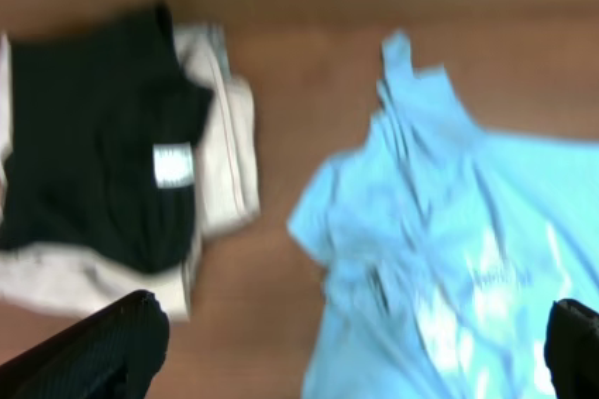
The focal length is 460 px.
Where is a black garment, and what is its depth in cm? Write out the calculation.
Position in the image: (107, 102)
Opposite edges: (95, 249), (116, 21)
Apparent size = √((116 - 95)² + (249 - 21)²) = 229 px
True size ≈ 20.1 cm
Depth = focal length · true size / apparent size = 460 · 20.1 / 229 = 40.4 cm
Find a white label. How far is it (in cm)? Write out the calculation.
Position in the image: (174, 157)
Opposite edges: (174, 144), (174, 186)
Apparent size = 186 - 144 = 42 px
True size ≈ 3.7 cm
Depth = focal length · true size / apparent size = 460 · 3.7 / 42 = 40.5 cm
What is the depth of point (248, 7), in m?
0.519
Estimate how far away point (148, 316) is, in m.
0.090
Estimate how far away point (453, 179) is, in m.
0.502
